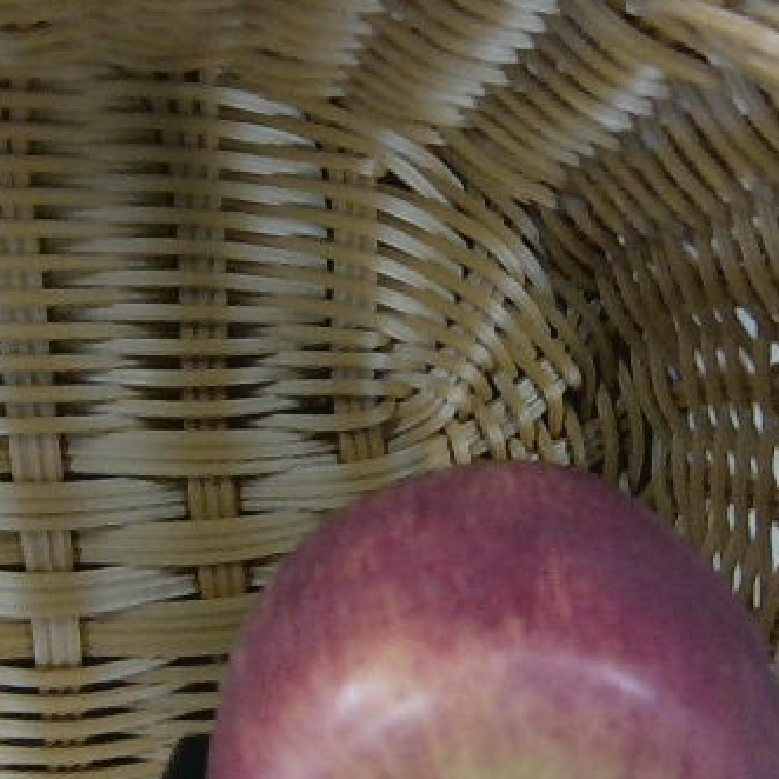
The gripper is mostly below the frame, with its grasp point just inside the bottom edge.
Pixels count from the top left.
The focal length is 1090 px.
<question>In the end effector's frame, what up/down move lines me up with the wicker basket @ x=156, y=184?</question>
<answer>up 8.9 cm</answer>
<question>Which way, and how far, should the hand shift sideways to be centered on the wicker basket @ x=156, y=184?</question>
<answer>left 5.8 cm</answer>
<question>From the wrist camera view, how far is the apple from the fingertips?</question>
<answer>~3.1 cm</answer>
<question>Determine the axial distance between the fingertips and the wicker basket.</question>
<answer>~4.4 cm</answer>
